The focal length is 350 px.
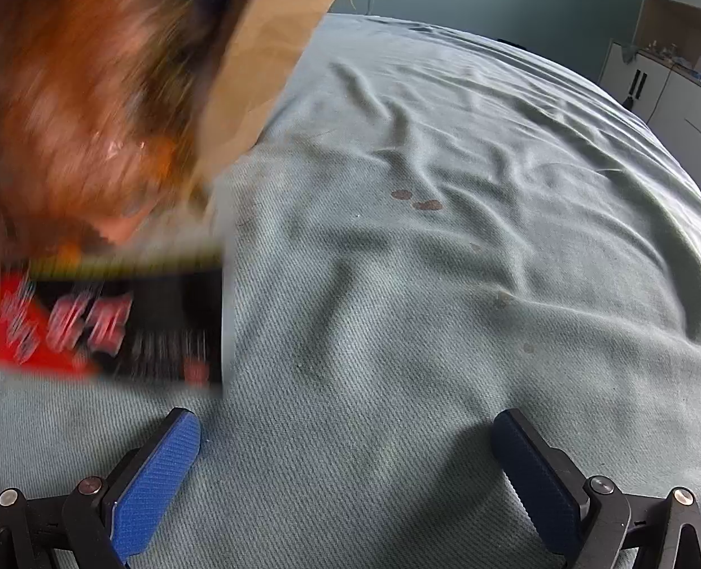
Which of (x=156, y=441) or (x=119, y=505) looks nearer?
(x=119, y=505)

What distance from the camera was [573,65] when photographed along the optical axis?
1.30 metres

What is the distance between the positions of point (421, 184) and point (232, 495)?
175 millimetres

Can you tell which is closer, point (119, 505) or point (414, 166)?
point (119, 505)

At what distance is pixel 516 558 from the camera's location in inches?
2.88

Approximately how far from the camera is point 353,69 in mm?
332

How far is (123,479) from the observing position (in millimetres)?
59

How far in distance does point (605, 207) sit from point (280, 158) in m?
0.23

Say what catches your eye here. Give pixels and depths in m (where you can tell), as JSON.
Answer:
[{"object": "cardboard box", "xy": [267, 60]}, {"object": "blue-grey bedsheet", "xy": [460, 279], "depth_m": 0.145}]

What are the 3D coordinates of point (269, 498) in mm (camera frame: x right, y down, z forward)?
(-24, 63, 88)

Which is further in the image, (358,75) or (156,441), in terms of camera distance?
(358,75)

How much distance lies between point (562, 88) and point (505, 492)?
0.69m

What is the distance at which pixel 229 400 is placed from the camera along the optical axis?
107mm

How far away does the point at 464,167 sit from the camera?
20.4cm

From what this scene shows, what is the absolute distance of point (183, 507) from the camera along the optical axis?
0.08 m

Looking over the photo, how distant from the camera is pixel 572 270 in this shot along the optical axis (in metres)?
0.15

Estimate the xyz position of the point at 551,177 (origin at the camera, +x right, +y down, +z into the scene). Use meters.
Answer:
(0.142, -0.079, 0.211)

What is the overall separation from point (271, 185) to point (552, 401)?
170mm
